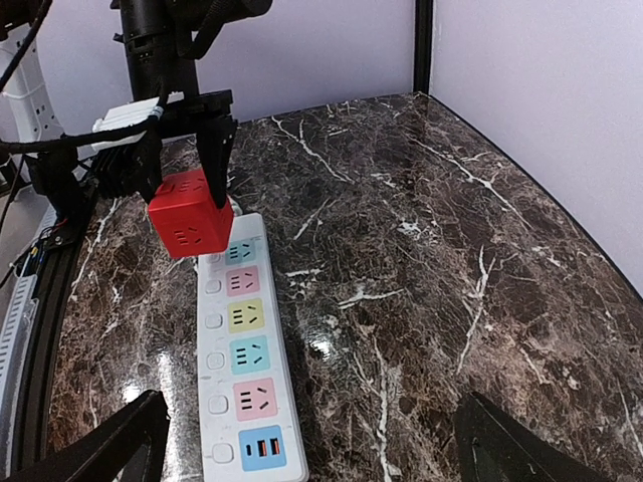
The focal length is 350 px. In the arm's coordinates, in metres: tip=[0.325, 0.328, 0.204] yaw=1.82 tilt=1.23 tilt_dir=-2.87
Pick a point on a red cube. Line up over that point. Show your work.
Red cube: pixel (193, 228)
Going straight down, the gripper lands at: (330, 478)
Gap right in the picture: about -0.110 m
Gap up in the picture: about 0.181 m
Picture right, in the arm's axes = (cos(yaw), sin(yaw)) = (cos(1.82), sin(1.82)) = (-0.247, 0.969)
Picture up, in the arm's axes = (-sin(yaw), cos(yaw)) = (-0.969, -0.247)
Move = gap right * picture right + gap up * picture up = -0.110 * (-0.247, 0.969) + 0.181 * (-0.969, -0.247) = (-0.148, -0.151) m
Goal = tip + move = (0.325, 0.328) + (-0.148, -0.151) = (0.177, 0.177) m
Distance to move = sqrt((-0.148)^2 + (-0.151)^2) = 0.211 m
Lined up to begin with (within 0.02 m)? 0.211 >= 0.02, so no
